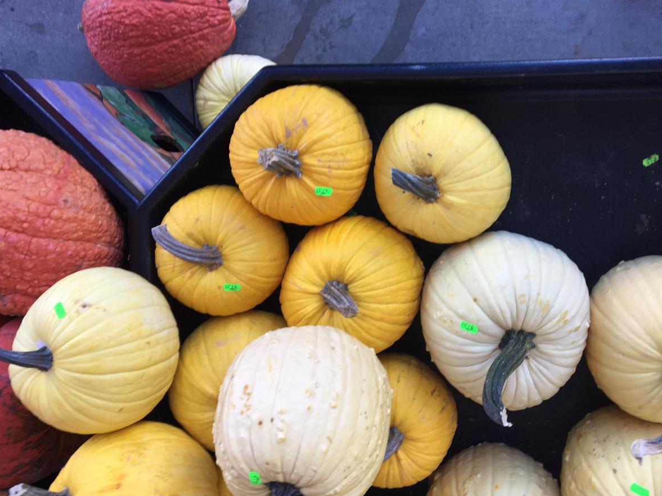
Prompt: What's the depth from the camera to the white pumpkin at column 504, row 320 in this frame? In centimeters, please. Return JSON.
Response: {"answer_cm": 80.3}

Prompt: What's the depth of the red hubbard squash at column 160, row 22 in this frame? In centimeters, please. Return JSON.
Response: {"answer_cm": 111.8}

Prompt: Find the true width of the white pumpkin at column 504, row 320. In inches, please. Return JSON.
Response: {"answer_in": 9.0}

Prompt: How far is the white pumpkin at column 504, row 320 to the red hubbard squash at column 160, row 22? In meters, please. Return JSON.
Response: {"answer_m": 0.836}

